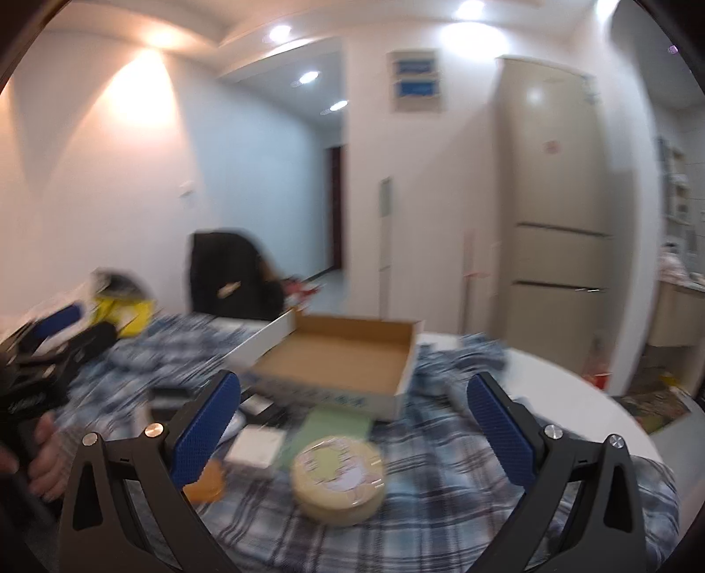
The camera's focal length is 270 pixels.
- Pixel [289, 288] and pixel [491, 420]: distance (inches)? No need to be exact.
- 110 inches
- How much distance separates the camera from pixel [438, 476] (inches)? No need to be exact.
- 7 inches
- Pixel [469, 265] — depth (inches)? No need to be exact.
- 60 inches
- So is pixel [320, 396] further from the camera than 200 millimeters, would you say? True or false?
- true
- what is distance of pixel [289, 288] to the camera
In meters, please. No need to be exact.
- 2.78 meters
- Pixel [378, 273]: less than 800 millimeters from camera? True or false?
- false
